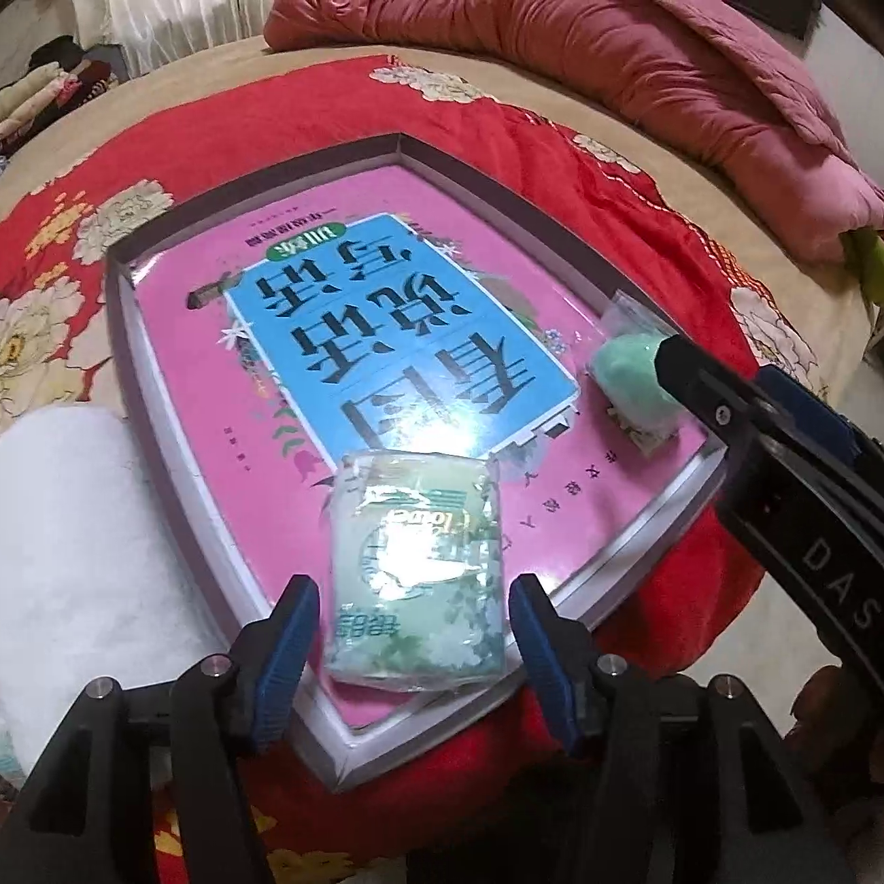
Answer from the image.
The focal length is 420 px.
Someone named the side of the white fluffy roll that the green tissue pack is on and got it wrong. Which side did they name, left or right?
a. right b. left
b
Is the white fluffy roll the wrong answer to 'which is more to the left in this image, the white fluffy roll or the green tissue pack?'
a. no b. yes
a
